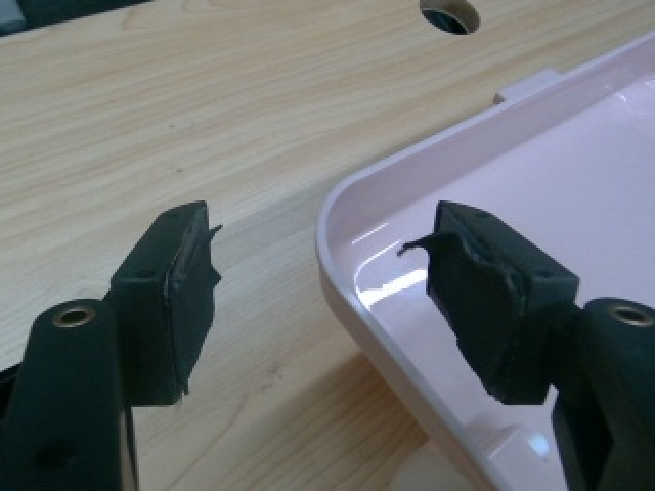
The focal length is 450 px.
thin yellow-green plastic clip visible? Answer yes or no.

No

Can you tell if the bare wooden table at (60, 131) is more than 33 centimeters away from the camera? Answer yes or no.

No

